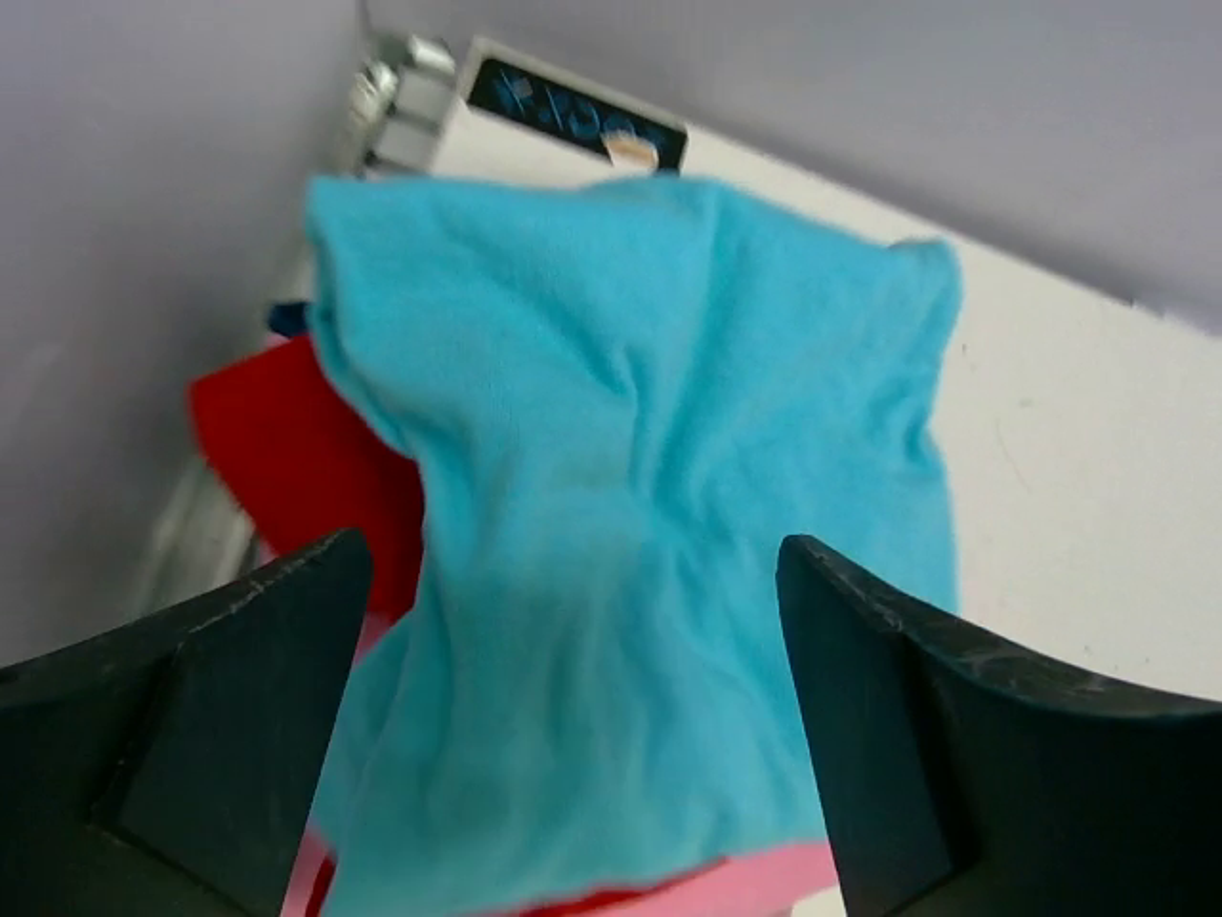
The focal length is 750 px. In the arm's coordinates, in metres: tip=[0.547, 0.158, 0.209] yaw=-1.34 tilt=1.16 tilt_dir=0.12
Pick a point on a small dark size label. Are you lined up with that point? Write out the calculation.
Small dark size label: at (506, 90)
Where the gripper would land if lowered straight down: (553, 561)
Error right in the picture ~ -0.002 m
Error up in the picture ~ 0.248 m
Picture right, in the arm's axes = (cos(yaw), sin(yaw)) = (cos(-1.34), sin(-1.34)) = (0.229, -0.973)
Picture up, in the arm's axes = (-sin(yaw), cos(yaw)) = (0.973, 0.229)
Move = error right * picture right + error up * picture up = -0.002 * (0.229, -0.973) + 0.248 * (0.973, 0.229) = (0.241, 0.059) m
New position = tip + move = (0.547, 0.158) + (0.241, 0.059) = (0.788, 0.217) m
Length of the move = sqrt(0.241**2 + 0.059**2) = 0.248 m
Lined up (within 0.02 m)? 0.248 >= 0.02, so no
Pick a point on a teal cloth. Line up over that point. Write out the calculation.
Teal cloth: at (638, 381)
Where the gripper would land if lowered straight down: (553, 561)
Error right in the picture ~ 0.020 m
Error up in the picture ~ 0.045 m
Picture right, in the arm's axes = (cos(yaw), sin(yaw)) = (cos(-1.34), sin(-1.34)) = (0.229, -0.973)
Picture up, in the arm's axes = (-sin(yaw), cos(yaw)) = (0.973, 0.229)
Move = error right * picture right + error up * picture up = 0.020 * (0.229, -0.973) + 0.045 * (0.973, 0.229) = (0.048, -0.009) m
New position = tip + move = (0.547, 0.158) + (0.048, -0.009) = (0.595, 0.149) m
Length of the move = sqrt(0.048**2 + (-0.009)**2) = 0.049 m
Lined up before moving (within 0.02 m)? 0.049 >= 0.02, so no
